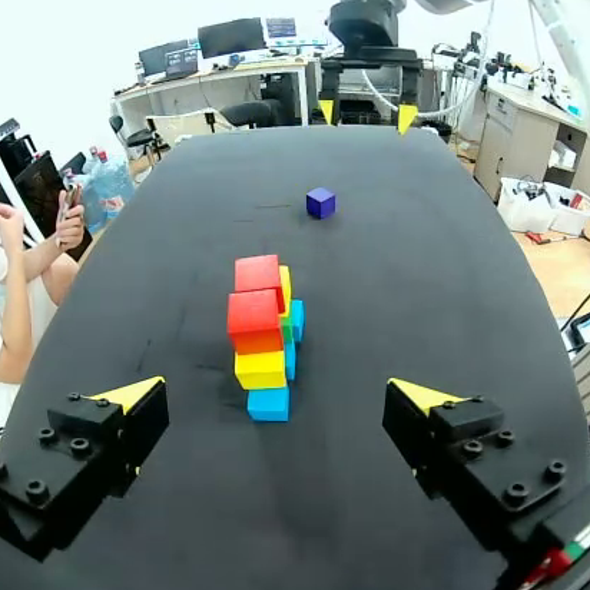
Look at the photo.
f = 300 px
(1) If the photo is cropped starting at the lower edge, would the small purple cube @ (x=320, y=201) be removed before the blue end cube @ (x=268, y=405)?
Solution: No
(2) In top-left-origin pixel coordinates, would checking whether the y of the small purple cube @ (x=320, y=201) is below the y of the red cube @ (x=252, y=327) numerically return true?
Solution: Yes
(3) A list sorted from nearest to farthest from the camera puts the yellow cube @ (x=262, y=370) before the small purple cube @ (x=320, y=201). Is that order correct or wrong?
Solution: Correct
